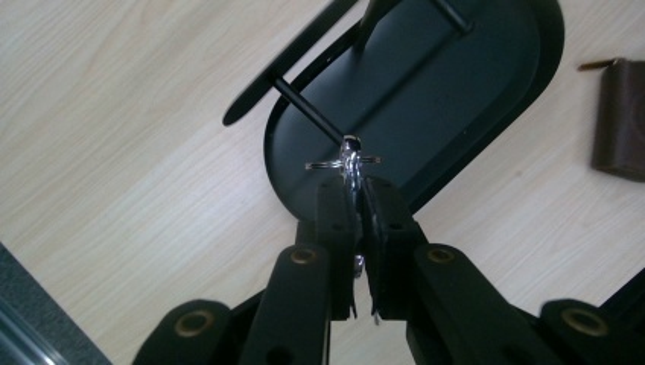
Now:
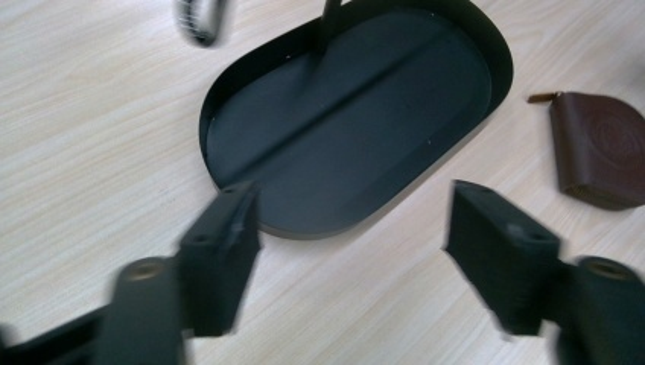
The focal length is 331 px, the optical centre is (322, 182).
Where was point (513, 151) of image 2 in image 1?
[550, 130]
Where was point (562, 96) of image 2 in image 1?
[618, 65]
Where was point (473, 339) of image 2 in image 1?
hidden
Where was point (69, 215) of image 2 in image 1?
[183, 226]
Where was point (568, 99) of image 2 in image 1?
[624, 72]
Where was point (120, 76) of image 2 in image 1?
[188, 103]
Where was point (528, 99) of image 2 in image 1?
[579, 67]
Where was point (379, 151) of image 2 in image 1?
[418, 146]
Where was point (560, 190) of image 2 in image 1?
[592, 167]
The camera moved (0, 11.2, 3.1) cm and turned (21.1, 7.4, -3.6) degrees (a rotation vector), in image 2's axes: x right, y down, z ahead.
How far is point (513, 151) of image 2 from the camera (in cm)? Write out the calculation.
Match in image 1: (550, 130)
Lens distortion: small
Corrected for the turn = (550, 130) rotated by (-21.1, -7.4, 3.6) degrees = (494, 265)
Parallax in y = 265 − 151 = 114 px
Pixels from centre = 265 − 182 = 83 px
Depth = (focal length × move down − pixels from centre × move ahead) / parallax = (331 × 11.2 − 83 × 3.1) / 114 = (3707.2 − 257.3) / 114 = 3449.9 / 114 = 30.3 cm
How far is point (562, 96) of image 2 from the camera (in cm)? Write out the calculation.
Match in image 1: (618, 65)
Lens distortion: small
Corrected for the turn = (618, 65) rotated by (-21.1, -7.4, 3.6) degrees = (540, 211)
Parallax in y = 211 − 96 = 115 px
Pixels from centre = 211 − 182 = 29 px
Depth = (focal length × move down − pixels from centre × move ahead) / parallax = (331 × 11.2 − 29 × 3.1) / 115 = (3707.2 − 89.9) / 115 = 3617.3 / 115 = 31.5 cm
